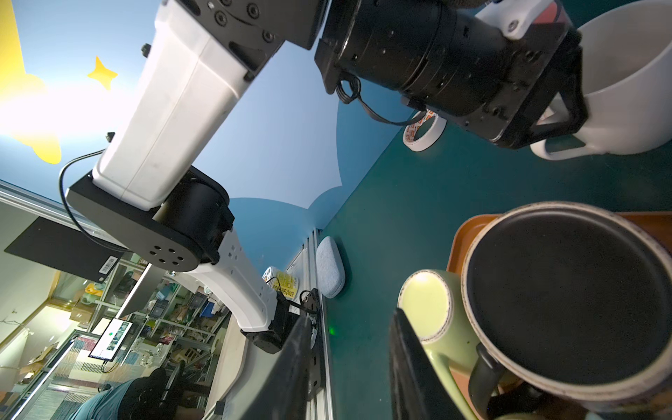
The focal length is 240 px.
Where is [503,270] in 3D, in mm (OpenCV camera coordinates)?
(113, 50, 161)

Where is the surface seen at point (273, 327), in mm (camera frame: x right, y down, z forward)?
(-119, 234, 435)

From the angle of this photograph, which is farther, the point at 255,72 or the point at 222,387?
the point at 222,387

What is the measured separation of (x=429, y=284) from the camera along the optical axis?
8.26 inches

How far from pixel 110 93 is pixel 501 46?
29.18 inches

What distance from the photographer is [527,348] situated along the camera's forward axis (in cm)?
13.3

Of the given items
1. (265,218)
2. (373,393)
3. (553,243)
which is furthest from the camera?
(265,218)

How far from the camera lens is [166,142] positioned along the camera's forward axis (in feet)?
0.666

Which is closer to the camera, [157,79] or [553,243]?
[553,243]

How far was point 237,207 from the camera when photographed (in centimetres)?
70.0

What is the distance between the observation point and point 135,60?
20.27 inches

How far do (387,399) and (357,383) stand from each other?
0.065m

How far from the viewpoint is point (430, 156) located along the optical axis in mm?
461

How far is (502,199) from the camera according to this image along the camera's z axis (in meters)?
0.303

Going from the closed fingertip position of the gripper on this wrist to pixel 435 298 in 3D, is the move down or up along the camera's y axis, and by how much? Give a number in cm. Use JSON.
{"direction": "down", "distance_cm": 3.4}

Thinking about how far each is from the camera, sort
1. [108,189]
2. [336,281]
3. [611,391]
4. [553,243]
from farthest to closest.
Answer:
[336,281] → [108,189] → [553,243] → [611,391]

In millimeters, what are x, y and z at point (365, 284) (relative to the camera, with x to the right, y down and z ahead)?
(52, 163, 445)

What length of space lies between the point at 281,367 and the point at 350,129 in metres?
0.603

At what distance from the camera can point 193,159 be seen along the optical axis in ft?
0.718

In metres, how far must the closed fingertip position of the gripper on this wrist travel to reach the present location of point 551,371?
0.120

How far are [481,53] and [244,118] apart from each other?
0.558 metres

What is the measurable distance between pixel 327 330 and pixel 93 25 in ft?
2.461

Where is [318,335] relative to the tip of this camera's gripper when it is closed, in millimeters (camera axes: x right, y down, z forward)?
(-39, 223, 384)

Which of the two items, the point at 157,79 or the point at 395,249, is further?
the point at 395,249

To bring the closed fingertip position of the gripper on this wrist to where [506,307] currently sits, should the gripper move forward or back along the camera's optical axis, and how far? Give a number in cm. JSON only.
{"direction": "forward", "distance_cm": 5.6}

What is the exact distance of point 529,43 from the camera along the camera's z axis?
0.149m

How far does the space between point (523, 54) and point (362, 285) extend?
0.398 metres
